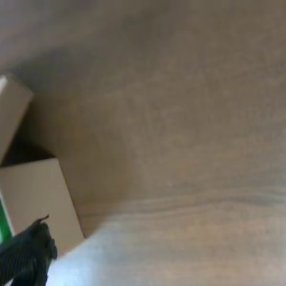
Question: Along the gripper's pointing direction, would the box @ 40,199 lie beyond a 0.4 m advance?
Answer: No.

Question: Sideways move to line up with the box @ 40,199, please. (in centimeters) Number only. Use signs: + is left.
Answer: 18.3

